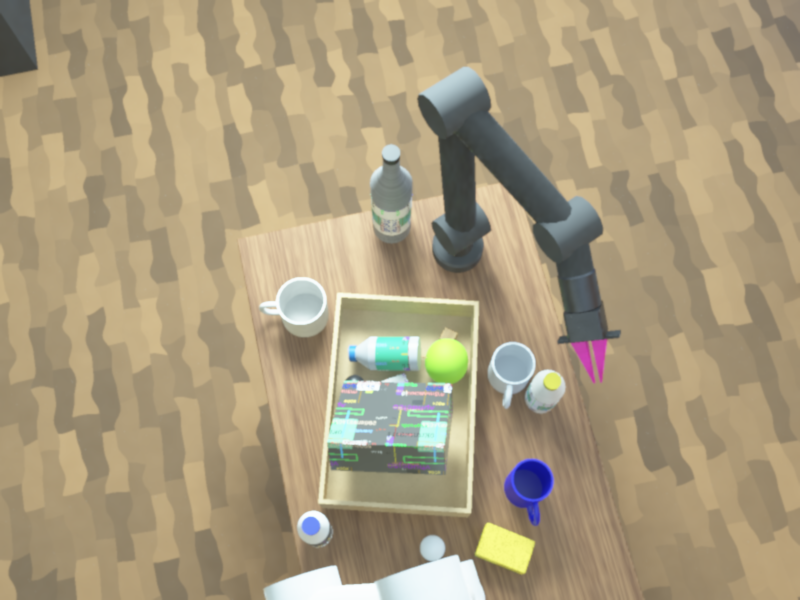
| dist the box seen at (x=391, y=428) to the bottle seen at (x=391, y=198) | 0.40 meters |
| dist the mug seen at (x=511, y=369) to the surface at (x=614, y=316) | 0.81 meters |
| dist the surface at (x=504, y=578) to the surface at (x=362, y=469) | 0.33 meters |
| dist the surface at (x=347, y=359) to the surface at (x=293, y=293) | 0.16 meters |
